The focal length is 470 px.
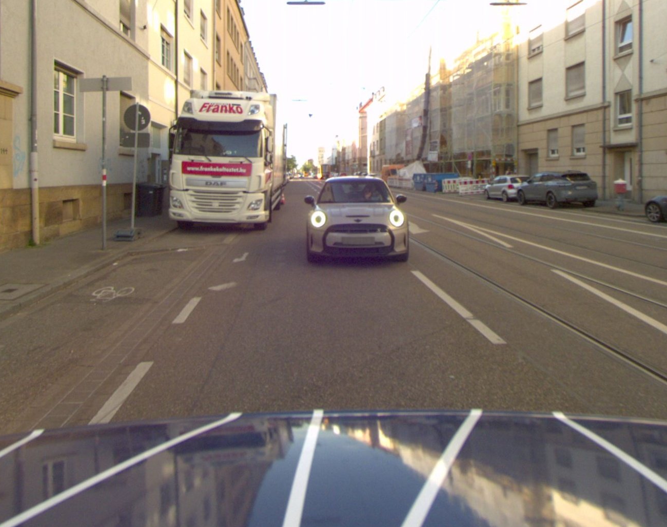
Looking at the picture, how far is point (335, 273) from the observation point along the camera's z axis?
25.6 ft

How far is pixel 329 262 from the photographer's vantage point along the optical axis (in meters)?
7.26

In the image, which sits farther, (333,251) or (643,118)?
(643,118)

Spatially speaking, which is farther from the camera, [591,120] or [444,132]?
[444,132]

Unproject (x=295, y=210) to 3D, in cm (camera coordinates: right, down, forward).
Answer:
(-173, -242, 2066)

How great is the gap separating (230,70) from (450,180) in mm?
18591

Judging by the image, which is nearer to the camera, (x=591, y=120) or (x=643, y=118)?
(x=643, y=118)

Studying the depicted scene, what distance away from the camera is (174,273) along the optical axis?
794cm

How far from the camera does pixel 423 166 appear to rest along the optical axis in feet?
147

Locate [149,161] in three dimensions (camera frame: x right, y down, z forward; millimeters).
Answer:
(-6481, -3558, 15805)

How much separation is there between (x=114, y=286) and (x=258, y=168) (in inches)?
205

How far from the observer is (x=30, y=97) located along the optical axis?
27.2 feet

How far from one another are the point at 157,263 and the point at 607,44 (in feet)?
75.3

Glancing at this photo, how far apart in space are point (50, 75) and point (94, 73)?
2.17 m

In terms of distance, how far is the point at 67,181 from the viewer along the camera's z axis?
10.3 metres

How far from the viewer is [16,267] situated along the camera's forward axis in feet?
25.1

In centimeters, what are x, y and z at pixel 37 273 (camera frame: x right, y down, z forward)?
(-461, 13, 724)

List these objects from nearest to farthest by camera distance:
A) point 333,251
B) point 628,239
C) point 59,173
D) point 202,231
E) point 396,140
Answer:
point 333,251 < point 59,173 < point 628,239 < point 202,231 < point 396,140

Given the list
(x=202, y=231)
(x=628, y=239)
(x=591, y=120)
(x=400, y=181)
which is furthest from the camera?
(x=400, y=181)

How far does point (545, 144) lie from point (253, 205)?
2241 cm

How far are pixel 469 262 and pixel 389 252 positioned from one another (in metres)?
1.86

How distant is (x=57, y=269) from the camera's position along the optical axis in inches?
297

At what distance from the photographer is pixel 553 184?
66.0 ft
